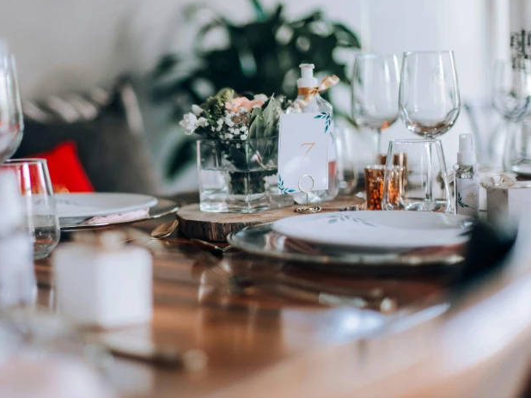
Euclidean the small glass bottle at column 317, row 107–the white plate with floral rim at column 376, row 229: 0.3 meters
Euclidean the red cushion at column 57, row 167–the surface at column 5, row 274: 1.2 meters
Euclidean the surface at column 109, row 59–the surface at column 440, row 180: 1.9 meters
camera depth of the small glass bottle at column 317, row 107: 1.6 meters
